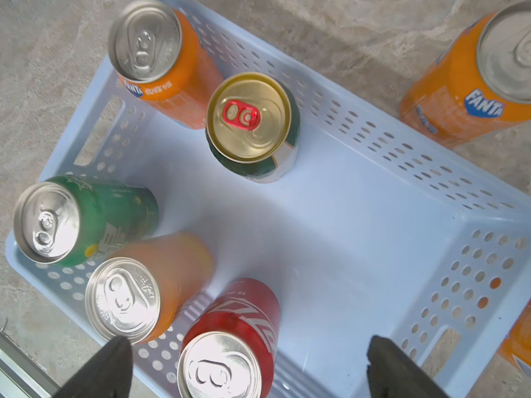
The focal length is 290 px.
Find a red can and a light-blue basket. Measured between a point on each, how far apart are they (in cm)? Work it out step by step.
Red can: at (228, 351), depth: about 18.4 cm
Light-blue basket: at (390, 242), depth: about 27.2 cm
Difference across the image: about 15.1 cm
Depth difference = 27.2 - 18.4 = 8.8 cm
Total distance = sqrt(difference across the image^2 + depth difference^2) = sqrt(15.1^2 + 8.8^2) = 17.5 cm
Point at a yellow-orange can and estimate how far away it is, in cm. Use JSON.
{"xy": [514, 62], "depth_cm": 16.4}
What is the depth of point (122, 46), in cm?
21.1
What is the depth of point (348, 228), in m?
0.280
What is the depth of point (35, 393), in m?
0.334
